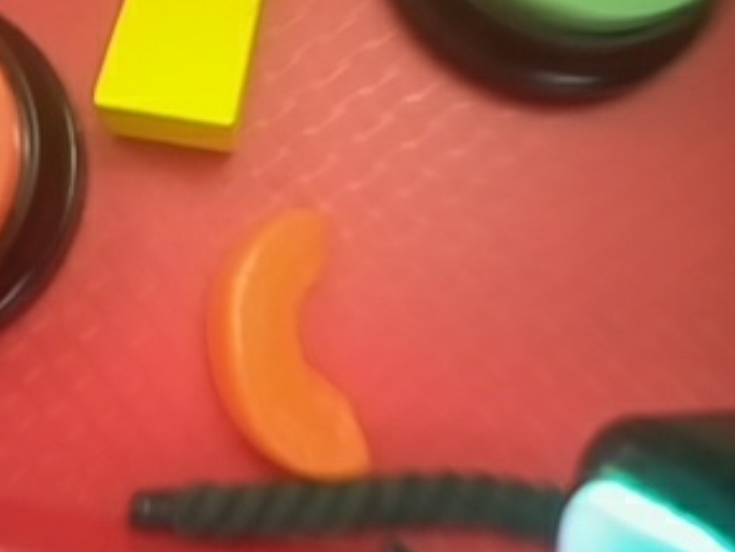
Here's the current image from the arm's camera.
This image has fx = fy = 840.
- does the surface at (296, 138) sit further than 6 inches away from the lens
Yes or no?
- Yes
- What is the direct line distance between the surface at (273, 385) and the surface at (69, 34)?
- 3.9 inches
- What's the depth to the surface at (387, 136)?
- 8.0 inches
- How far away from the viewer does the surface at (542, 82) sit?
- 8.0 inches
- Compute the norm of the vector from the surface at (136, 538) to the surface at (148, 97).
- 3.9 inches
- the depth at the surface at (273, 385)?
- 7.3 inches
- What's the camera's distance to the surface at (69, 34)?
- 7.8 inches
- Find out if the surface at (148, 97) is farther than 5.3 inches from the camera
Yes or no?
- Yes
